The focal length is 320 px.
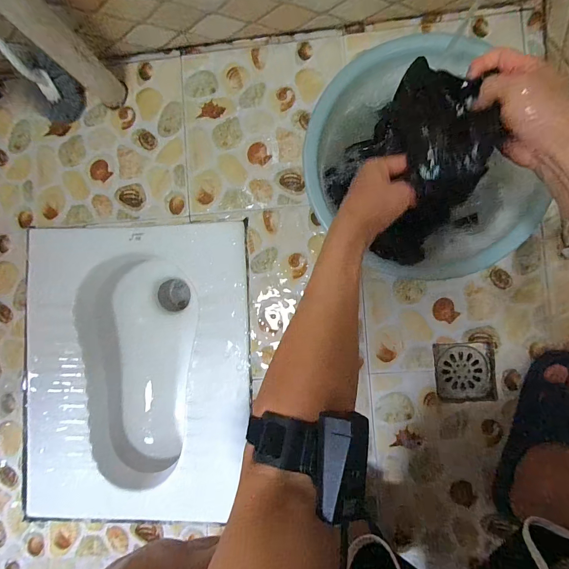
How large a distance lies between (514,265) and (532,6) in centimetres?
43.7

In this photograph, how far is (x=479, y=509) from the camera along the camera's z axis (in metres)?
0.518

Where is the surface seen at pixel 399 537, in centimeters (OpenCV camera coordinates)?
(19.0, 41.6, 53.3)

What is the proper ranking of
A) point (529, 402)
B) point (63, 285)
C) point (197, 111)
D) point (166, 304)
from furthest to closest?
point (166, 304) → point (63, 285) → point (197, 111) → point (529, 402)

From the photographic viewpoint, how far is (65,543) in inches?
23.50

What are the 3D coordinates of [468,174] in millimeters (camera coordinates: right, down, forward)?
(244, -146, 415)

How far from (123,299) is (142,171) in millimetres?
282

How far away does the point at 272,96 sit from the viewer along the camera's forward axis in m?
0.578

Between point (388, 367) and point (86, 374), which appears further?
point (86, 374)

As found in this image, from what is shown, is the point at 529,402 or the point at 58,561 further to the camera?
the point at 58,561

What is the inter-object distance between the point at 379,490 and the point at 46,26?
2.836 feet

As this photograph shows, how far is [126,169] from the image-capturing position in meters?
0.602

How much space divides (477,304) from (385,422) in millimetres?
251

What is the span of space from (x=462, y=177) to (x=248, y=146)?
35.7cm

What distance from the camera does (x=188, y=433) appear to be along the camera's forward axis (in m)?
0.585

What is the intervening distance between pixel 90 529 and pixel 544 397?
815 mm

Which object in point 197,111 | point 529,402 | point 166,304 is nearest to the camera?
point 529,402

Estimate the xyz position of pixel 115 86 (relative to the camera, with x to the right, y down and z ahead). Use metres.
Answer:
(-0.307, -0.361, 0.587)

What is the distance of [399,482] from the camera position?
1.770 ft

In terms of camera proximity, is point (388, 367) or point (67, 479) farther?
point (67, 479)

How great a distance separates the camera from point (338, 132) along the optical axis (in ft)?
1.596

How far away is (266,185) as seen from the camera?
57.2cm

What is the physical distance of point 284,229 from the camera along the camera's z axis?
1.870ft
